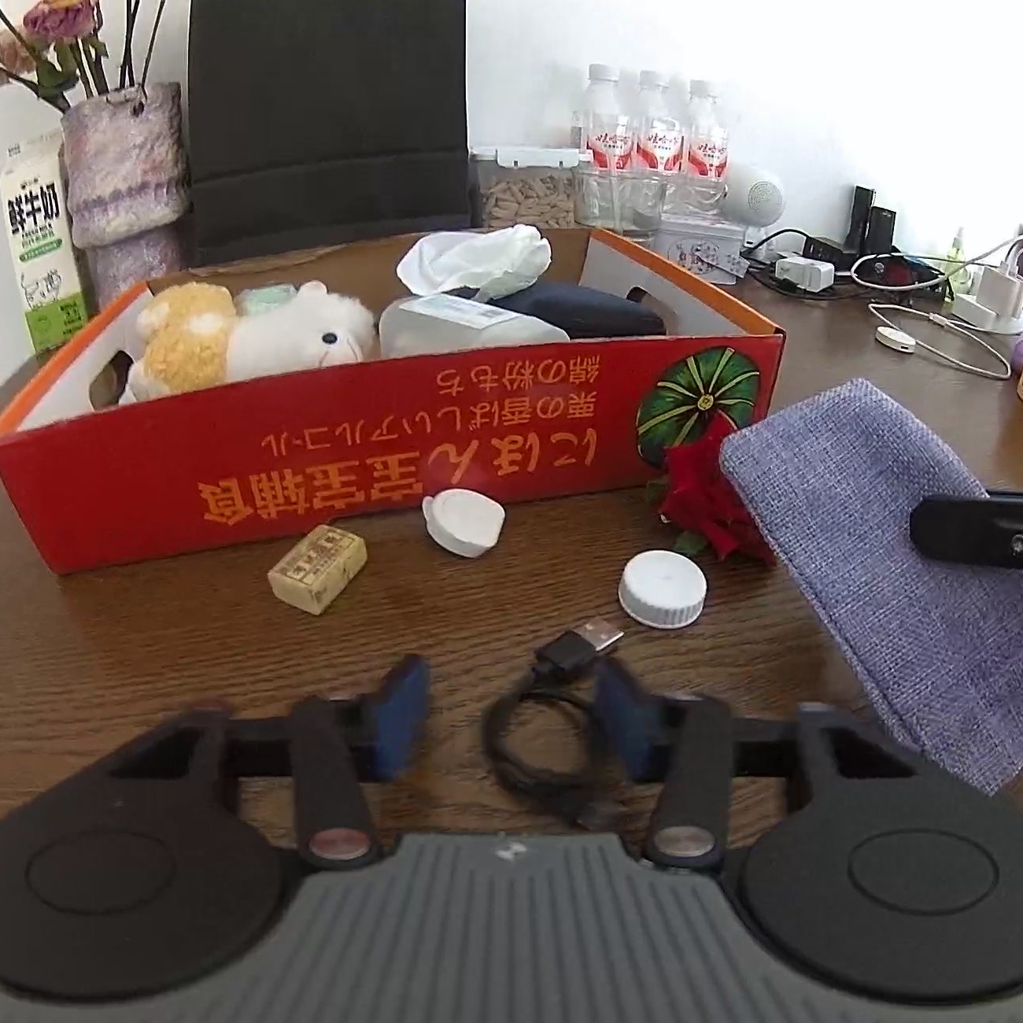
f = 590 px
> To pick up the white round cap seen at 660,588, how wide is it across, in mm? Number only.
29
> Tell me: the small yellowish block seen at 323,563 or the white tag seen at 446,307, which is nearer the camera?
small yellowish block
